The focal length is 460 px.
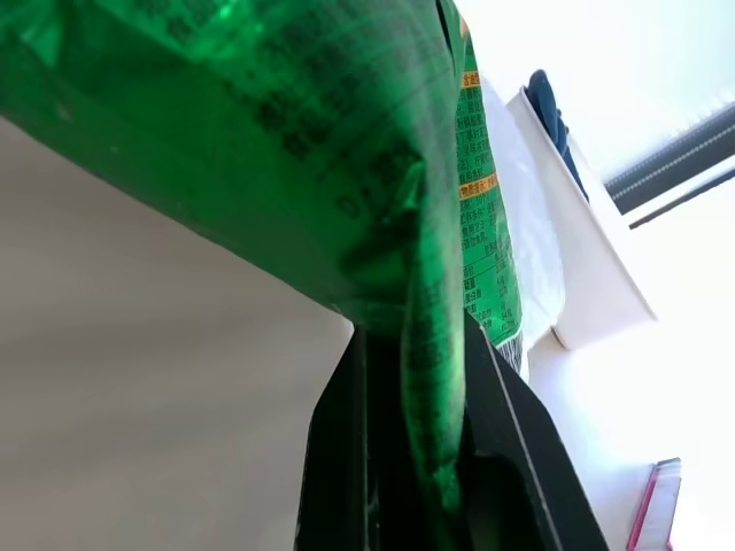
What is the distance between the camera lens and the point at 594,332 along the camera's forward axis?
0.398 meters

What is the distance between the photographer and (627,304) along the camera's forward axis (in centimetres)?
37.7

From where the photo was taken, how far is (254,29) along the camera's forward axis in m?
0.057

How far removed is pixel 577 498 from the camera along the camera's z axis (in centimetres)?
5.8

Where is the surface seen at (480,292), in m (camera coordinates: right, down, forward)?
(0.030, 0.004, 0.113)

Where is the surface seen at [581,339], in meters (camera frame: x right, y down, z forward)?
(0.198, 0.058, 0.406)

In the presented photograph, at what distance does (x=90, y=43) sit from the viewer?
0.055m

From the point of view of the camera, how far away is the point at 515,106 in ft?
1.426

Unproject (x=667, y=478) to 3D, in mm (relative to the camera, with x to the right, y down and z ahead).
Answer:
(293, 195, 429)

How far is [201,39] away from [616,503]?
42.1cm

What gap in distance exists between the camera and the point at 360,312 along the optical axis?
70 millimetres

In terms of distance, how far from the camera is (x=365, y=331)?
0.072m

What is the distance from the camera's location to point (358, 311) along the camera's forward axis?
70mm
